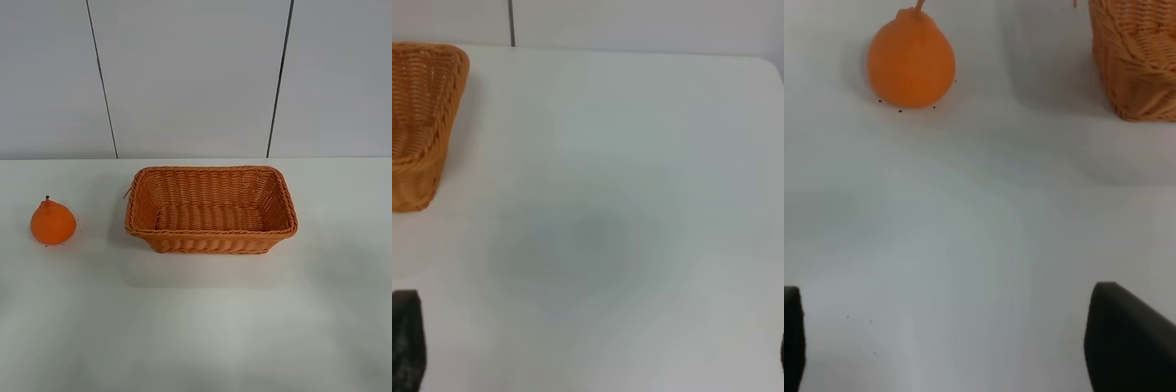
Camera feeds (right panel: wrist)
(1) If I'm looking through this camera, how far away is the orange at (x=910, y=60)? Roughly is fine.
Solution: 44 cm
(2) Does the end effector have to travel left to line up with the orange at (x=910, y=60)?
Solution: yes
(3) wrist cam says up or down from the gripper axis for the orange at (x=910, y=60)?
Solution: up
